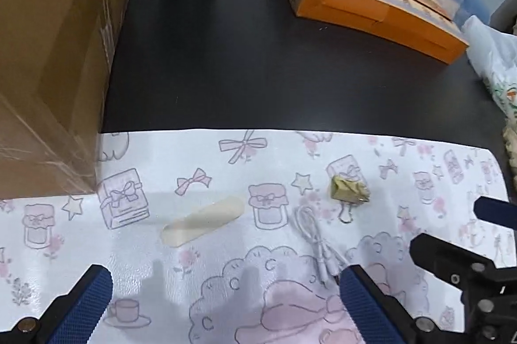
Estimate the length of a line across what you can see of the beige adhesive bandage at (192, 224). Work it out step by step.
Physical span ~ 6.7 cm
Edge pixels: (162, 239), (244, 201)
Span in the image = sqrt((244 - 162)**2 + (239 - 201)**2) = 90 px
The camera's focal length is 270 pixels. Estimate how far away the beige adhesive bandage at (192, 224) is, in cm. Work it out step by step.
Depth = focal length * physical span / span in the image = 270 * 6.7 / 90 = 20.1 cm
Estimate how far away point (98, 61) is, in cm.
17.4
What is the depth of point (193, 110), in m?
0.222
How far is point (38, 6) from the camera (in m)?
0.078
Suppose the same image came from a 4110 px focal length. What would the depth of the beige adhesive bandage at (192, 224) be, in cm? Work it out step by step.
Depth = focal length * physical span / span in the image = 4110 * 6.7 / 90 = 306.0 cm
